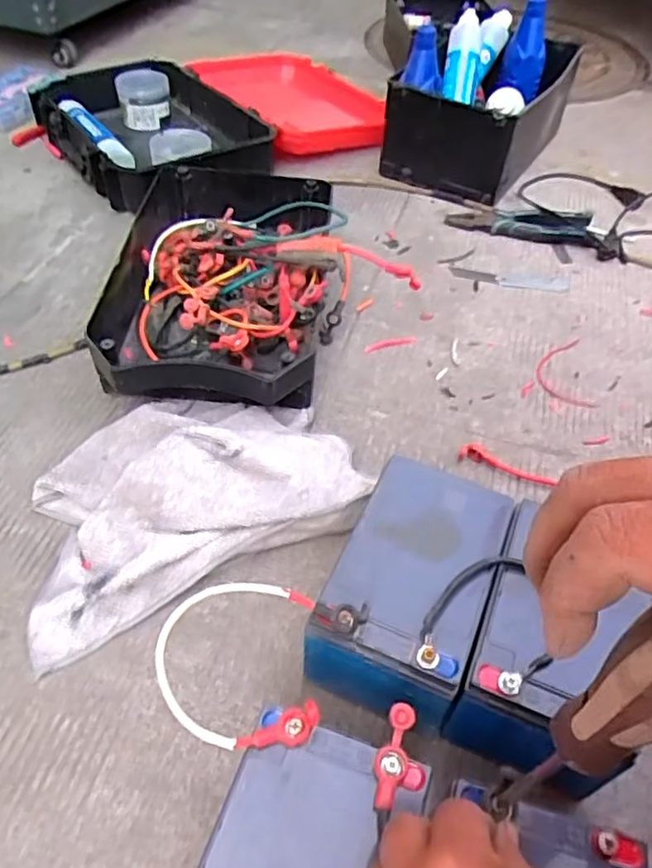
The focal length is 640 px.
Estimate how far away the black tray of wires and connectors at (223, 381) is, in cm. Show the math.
Edges: (90, 352), (316, 354)
True size across the view: about 25.0 cm
Size in pixels = sqrt((316 - 90)^2 + (354 - 352)^2) = 226 px
Distance = focal length * true size / size in pixels = 640 * 25.0 / 226 = 70.8 cm
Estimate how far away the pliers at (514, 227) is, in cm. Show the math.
Edges: (445, 223), (593, 230)
True size across the view: about 20.2 cm
Size in pixels = sqrt((593 - 445)^2 + (230 - 223)^2) = 148 px
Distance = focal length * true size / size in pixels = 640 * 20.2 / 148 = 87.4 cm
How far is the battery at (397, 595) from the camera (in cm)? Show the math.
Edges: (455, 475), (363, 706)
True size across the view: about 17.9 cm
Size in pixels = sqrt((455 - 363)^2 + (706 - 475)^2) = 249 px
Distance = focal length * true size / size in pixels = 640 * 17.9 / 249 = 46.0 cm
